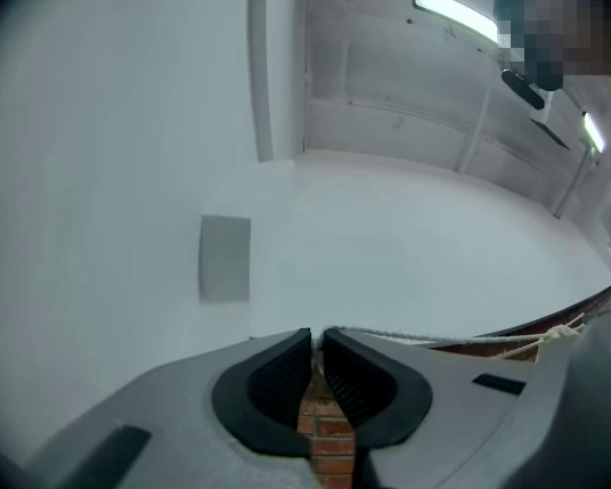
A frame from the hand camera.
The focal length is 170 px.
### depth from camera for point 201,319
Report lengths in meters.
0.395 meters

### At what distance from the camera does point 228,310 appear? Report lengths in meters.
0.423 meters

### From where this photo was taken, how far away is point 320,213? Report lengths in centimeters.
80.8 centimeters

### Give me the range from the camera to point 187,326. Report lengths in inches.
14.8 inches

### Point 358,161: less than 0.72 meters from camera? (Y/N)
N

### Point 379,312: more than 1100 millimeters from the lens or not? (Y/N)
N

